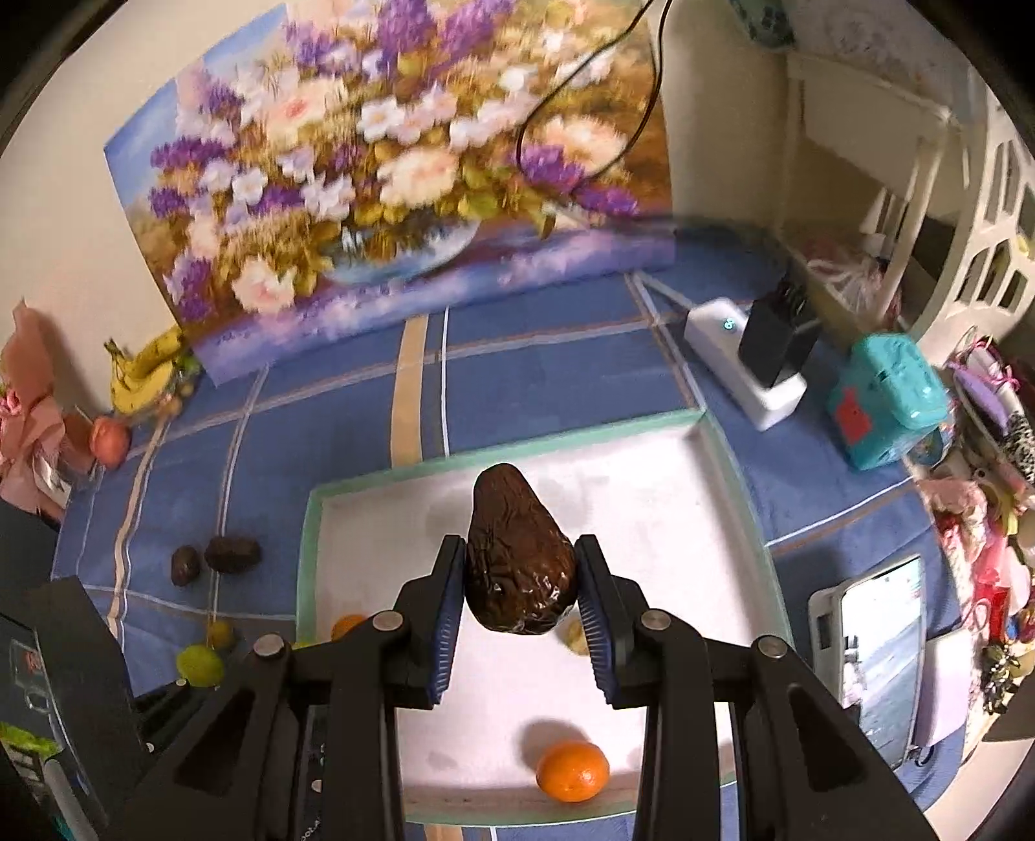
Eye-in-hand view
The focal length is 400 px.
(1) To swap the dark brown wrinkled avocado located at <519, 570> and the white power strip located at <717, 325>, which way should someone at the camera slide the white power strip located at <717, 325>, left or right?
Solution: left
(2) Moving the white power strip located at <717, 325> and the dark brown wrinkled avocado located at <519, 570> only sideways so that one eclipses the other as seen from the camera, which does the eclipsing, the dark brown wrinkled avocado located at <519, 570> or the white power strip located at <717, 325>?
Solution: the dark brown wrinkled avocado
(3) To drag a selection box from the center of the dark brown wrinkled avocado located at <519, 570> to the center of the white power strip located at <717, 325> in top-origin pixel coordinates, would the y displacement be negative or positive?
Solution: negative
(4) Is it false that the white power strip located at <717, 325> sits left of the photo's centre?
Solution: yes
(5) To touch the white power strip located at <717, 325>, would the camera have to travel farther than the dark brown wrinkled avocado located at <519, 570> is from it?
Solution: yes
